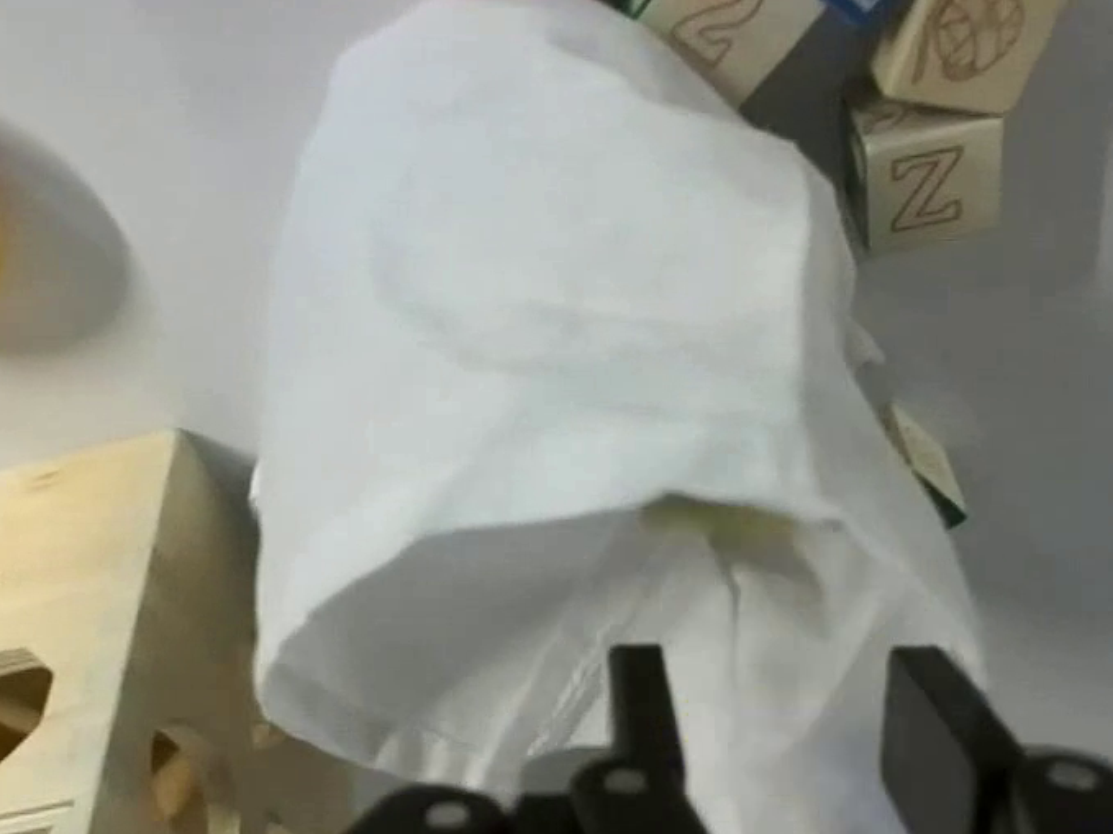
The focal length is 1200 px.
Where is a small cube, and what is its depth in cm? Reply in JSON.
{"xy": [954, 61], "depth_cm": 25.0}
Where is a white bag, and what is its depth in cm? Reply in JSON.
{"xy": [561, 344], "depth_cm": 18.1}
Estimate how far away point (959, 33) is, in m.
0.25
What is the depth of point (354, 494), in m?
0.18
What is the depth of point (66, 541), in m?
0.33
